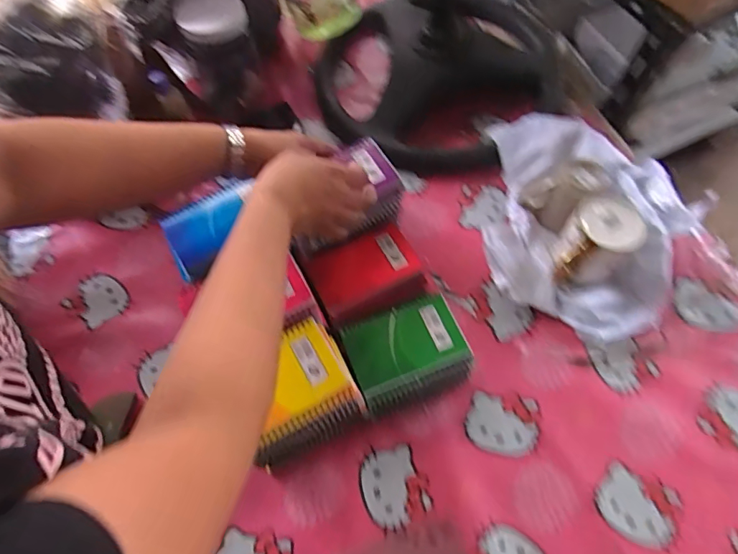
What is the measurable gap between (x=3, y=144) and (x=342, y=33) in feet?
2.148

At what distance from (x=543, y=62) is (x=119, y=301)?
0.750m

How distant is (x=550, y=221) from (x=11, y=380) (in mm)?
617

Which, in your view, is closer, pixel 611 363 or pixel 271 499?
pixel 271 499

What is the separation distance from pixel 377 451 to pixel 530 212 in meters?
0.389

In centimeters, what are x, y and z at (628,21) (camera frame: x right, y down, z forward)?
(49.2, -48.6, 89.4)

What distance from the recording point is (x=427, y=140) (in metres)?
0.737

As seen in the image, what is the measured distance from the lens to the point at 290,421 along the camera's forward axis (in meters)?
0.458

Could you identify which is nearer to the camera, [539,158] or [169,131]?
[169,131]

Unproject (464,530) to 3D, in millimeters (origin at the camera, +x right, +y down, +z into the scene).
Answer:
(103, 272, 504)

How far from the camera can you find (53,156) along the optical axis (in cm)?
40.8

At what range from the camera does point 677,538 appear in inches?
19.38

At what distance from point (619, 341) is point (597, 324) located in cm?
3.1

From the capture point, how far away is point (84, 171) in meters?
0.430

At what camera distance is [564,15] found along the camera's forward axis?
980 mm

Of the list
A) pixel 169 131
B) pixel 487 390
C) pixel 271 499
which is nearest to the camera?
pixel 169 131

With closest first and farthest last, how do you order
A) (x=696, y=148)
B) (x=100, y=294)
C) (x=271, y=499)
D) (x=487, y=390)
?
1. (x=271, y=499)
2. (x=487, y=390)
3. (x=100, y=294)
4. (x=696, y=148)

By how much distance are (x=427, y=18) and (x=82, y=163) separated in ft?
1.927

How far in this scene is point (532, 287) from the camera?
23.67 inches

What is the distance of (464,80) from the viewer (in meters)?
0.754

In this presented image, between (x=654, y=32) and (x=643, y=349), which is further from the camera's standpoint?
(x=654, y=32)

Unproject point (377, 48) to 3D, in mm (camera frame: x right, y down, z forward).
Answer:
(16, -409, 842)

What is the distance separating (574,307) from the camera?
1.972ft
